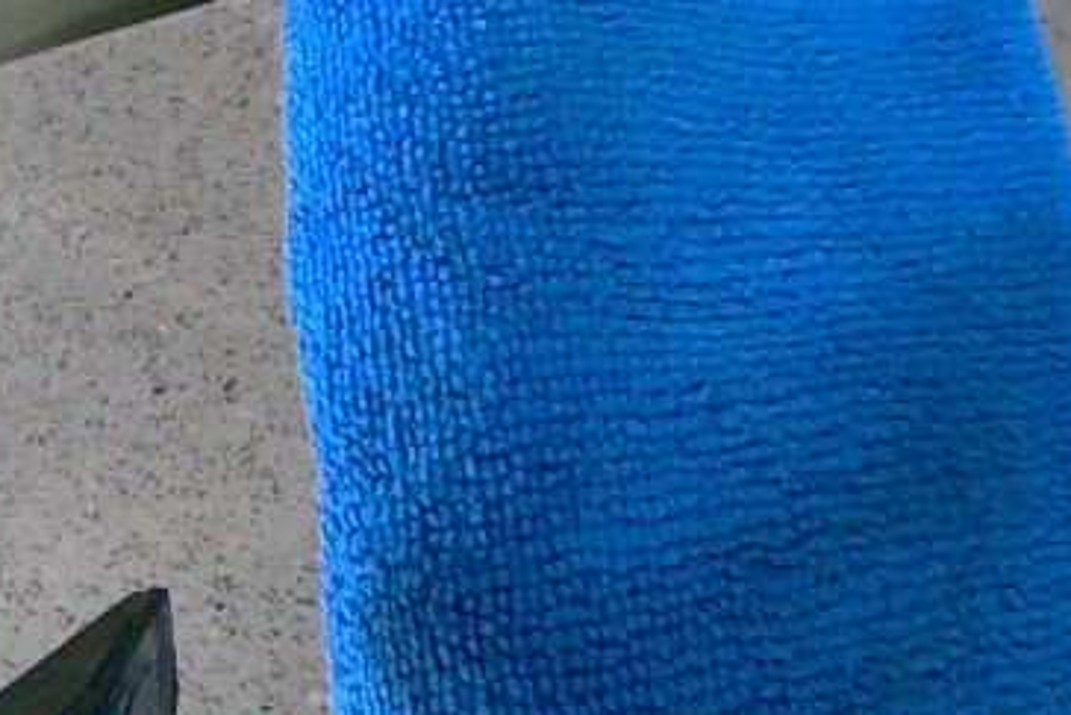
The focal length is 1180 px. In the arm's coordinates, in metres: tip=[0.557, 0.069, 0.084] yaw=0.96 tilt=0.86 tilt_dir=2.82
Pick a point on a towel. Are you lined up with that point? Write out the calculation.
Towel: pixel (710, 439)
Spot straight below the gripper: (653, 649)
Offset right in the picture: about 0.005 m
Offset up in the picture: about 0.021 m
Picture right, in the arm's axes = (cos(yaw), sin(yaw)) = (cos(0.96), sin(0.96)) = (0.574, 0.819)
Picture up, in the arm's axes = (-sin(yaw), cos(yaw)) = (-0.819, 0.574)
Move = offset right * picture right + offset up * picture up = 0.005 * (0.574, 0.819) + 0.021 * (-0.819, 0.574) = (-0.014, 0.016) m
Goal = tip + move = (0.557, 0.069) + (-0.014, 0.016) = (0.543, 0.085) m
Distance to move = sqrt((-0.014)^2 + 0.016^2) = 0.021 m
Lined up (within 0.02 m)? 0.021 >= 0.02, so no
